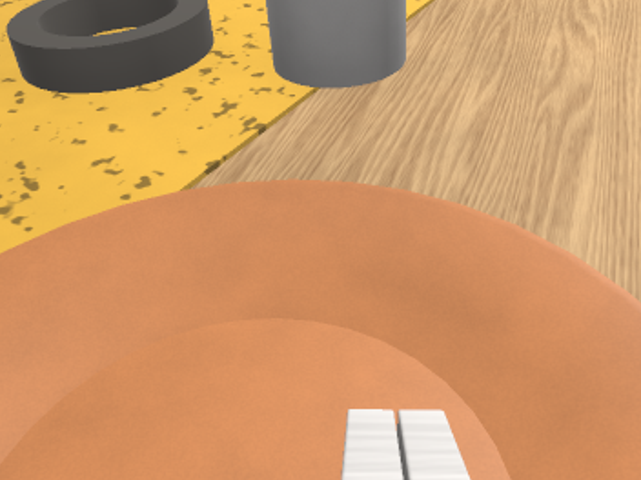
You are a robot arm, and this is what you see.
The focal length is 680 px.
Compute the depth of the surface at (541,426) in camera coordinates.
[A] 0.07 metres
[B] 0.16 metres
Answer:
[B] 0.16 metres
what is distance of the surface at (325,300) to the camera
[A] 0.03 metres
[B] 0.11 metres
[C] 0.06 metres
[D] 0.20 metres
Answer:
[D] 0.20 metres
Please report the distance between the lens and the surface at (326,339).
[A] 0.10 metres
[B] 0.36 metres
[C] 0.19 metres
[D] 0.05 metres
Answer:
[C] 0.19 metres
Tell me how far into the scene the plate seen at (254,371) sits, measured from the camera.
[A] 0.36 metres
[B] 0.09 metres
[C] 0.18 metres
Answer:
[C] 0.18 metres
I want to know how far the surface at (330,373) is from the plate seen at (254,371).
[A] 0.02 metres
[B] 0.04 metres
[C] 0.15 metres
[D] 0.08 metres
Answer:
[A] 0.02 metres
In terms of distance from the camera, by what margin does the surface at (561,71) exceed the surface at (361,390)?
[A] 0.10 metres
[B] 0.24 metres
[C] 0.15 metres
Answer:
[C] 0.15 metres
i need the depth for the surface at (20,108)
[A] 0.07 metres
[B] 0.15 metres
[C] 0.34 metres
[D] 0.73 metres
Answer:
[C] 0.34 metres
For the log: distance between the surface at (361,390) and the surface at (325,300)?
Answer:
0.03 metres
